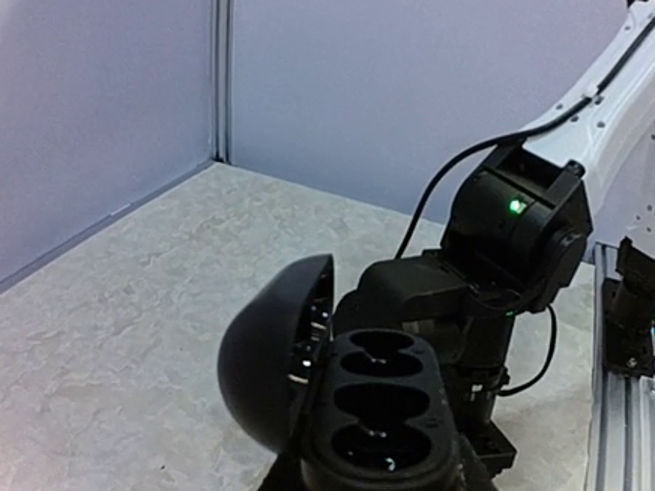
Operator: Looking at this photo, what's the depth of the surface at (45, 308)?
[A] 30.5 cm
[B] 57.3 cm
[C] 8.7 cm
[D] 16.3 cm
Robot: B
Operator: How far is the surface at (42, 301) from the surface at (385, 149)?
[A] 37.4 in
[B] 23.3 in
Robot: B
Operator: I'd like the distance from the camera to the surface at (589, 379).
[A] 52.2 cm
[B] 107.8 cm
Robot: A
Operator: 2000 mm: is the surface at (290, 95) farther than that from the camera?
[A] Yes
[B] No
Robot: B
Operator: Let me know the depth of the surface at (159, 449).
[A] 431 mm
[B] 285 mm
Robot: A
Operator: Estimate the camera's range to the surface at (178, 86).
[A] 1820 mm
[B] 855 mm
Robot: B
